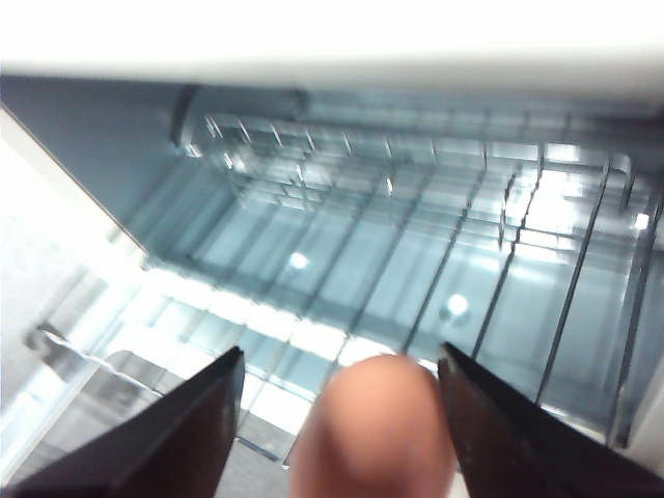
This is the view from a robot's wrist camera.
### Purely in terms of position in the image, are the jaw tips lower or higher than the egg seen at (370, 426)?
Higher.

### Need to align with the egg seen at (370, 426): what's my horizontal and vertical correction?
0.2 in right, 0.3 in down.

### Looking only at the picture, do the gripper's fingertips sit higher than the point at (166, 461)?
Yes.

